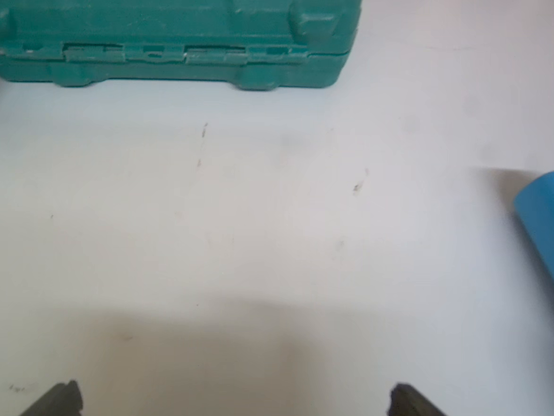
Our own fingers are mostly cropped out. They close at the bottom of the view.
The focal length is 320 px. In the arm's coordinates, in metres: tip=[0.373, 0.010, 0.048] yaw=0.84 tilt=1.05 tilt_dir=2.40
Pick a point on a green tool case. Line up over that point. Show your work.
Green tool case: pixel (248, 20)
Spot straight below the gripper: (232, 411)
Error right in the picture ≈ 0.010 m
Error up in the picture ≈ 0.175 m
Picture right, in the arm's axes = (cos(yaw), sin(yaw)) = (cos(0.84), sin(0.84)) = (0.667, 0.745)
Picture up, in the arm's axes = (-sin(yaw), cos(yaw)) = (-0.745, 0.667)
Move = error right × picture right + error up × picture up = 0.010 × (0.667, 0.745) + 0.175 × (-0.745, 0.667) = (-0.124, 0.124) m
New position = tip + move = (0.373, 0.010) + (-0.124, 0.124) = (0.249, 0.134) m
Length of the move = √((-0.124)² + 0.124²) = 0.175 m
Lined up before moving (within 0.02 m)? 0.175 ≥ 0.02, so no
